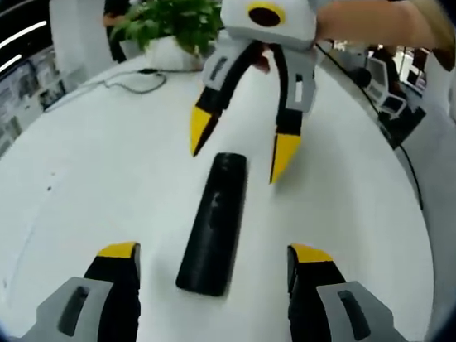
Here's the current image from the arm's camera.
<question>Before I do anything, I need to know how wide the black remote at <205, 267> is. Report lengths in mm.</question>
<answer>roughly 40 mm</answer>
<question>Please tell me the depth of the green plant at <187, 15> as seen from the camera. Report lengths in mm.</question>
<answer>I'd estimate 356 mm.</answer>
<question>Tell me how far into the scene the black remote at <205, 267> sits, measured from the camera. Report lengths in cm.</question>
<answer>11.8 cm from the camera.</answer>
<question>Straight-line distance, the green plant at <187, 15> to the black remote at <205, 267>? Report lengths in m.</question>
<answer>The distance is about 0.538 m.</answer>
